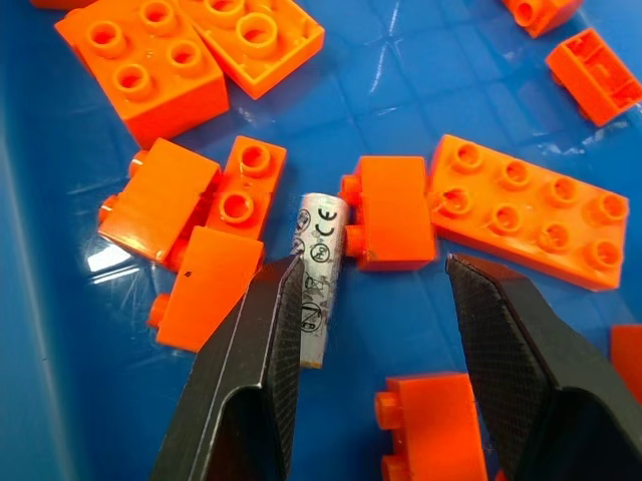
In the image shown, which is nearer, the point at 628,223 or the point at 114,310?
the point at 114,310

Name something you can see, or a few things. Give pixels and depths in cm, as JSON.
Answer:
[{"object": "silver battery", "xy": [316, 276], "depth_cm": 10.9}]

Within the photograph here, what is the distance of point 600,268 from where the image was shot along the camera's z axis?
0.384ft

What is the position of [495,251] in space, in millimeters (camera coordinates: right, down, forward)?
(55, 3, 121)

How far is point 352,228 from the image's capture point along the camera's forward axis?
113 mm

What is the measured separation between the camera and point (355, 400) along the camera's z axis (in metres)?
0.109

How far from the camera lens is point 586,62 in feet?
0.474

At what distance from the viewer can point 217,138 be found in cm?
12.8

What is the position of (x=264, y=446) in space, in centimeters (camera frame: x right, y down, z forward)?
(-0.8, 3.4, 6.5)

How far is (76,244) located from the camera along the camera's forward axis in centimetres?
10.9

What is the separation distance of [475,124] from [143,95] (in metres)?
0.112

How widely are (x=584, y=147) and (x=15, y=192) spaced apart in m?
0.189

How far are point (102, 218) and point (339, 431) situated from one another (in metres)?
0.084

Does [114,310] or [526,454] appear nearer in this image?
[526,454]

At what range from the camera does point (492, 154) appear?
0.125 m

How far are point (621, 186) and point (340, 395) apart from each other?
12.8 cm

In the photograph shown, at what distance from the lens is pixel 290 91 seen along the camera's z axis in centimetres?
13.6

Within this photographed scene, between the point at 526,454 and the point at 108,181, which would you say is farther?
the point at 108,181
